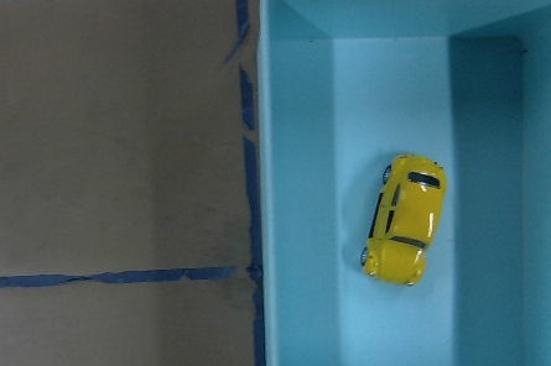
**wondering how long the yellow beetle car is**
10.3cm

